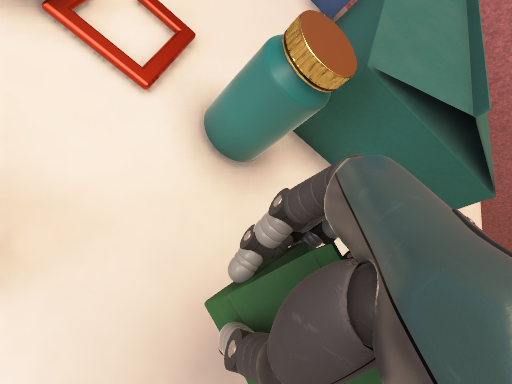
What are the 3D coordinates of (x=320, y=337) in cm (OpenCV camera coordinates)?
(1.7, 3.8, 9.8)

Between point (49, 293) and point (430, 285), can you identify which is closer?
point (430, 285)

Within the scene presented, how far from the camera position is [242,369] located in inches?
5.59

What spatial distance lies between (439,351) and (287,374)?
0.054 meters

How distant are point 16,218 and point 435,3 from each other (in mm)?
490

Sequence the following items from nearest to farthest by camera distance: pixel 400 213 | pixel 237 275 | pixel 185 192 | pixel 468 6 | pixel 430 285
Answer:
pixel 430 285 < pixel 400 213 < pixel 237 275 < pixel 185 192 < pixel 468 6

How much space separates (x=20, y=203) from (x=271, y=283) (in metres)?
0.166

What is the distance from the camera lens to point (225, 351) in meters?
0.161

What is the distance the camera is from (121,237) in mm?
258

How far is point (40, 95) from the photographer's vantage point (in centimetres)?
26.2

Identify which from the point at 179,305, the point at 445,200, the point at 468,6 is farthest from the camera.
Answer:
the point at 468,6

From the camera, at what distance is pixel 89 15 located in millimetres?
312

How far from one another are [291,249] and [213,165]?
0.472 feet

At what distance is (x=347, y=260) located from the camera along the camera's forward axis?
0.341 ft

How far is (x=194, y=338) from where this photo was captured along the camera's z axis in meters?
0.261

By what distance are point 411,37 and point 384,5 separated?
0.179 feet

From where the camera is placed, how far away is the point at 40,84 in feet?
0.869

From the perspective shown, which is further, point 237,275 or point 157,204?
point 157,204

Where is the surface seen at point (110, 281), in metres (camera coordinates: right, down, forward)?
(-0.095, 0.058, 0.243)

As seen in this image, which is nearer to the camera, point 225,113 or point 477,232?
point 477,232

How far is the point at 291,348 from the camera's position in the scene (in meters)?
0.106

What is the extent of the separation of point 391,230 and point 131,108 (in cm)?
25.7

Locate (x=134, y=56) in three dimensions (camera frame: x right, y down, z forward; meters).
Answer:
(-0.105, -0.117, 0.323)
